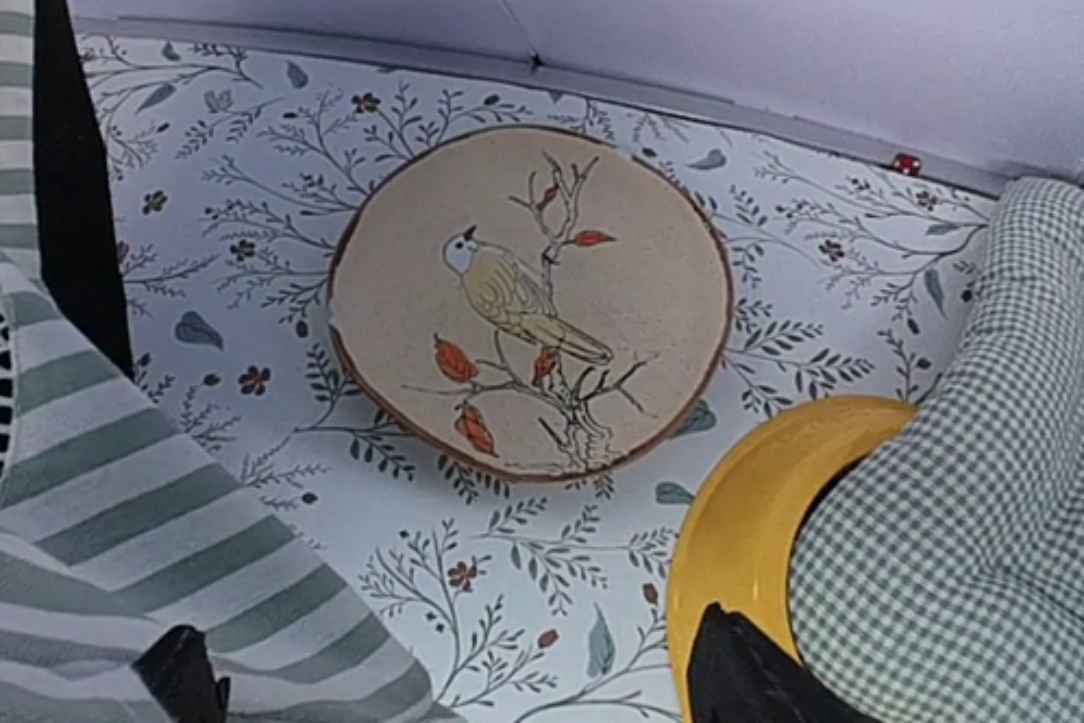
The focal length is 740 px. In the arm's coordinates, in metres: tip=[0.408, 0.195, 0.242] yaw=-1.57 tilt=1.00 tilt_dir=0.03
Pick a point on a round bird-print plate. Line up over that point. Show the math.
Round bird-print plate: at (532, 288)
Where the gripper would land: (480, 689)
Error right in the picture ≈ 0.033 m
Error up in the picture ≈ 0.192 m
Picture right, in the arm's axes = (cos(yaw), sin(yaw)) = (cos(-1.57), sin(-1.57)) = (0.001, -1.000)
Picture up, in the arm's axes = (-sin(yaw), cos(yaw)) = (1.000, 0.001)
Move = error right × picture right + error up × picture up = 0.033 × (0.001, -1.000) + 0.192 × (1.000, 0.001) = (0.192, -0.033) m
Goal = tip + move = (0.408, 0.195) + (0.192, -0.033) = (0.600, 0.162) m
Length of the move = √(0.192² + (-0.033)²) = 0.195 m
Already lined up (within 0.02 m)? 0.195 ≥ 0.02, so no
